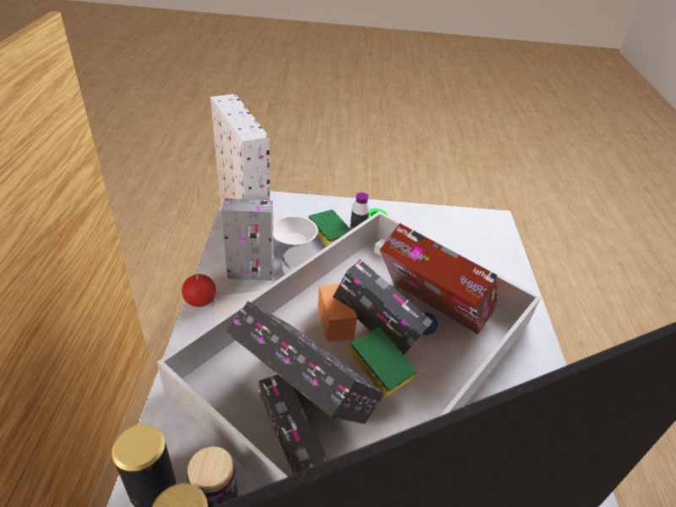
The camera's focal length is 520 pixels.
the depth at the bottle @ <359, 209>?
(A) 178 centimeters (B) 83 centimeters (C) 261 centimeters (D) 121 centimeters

D

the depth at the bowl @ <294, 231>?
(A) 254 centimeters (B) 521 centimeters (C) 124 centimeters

C

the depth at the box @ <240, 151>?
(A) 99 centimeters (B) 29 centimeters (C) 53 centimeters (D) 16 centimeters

A

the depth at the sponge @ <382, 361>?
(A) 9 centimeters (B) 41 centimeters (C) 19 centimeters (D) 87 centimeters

D

